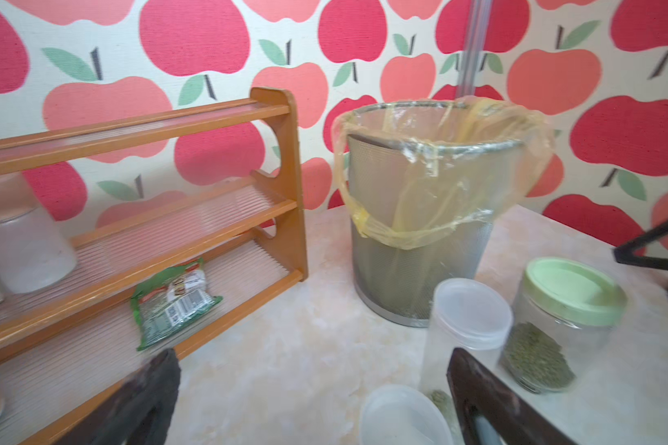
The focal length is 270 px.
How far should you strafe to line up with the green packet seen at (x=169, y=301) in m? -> left: 0.222 m
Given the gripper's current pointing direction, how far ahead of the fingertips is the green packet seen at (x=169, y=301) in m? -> 0.249 m
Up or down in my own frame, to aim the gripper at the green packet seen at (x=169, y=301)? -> down
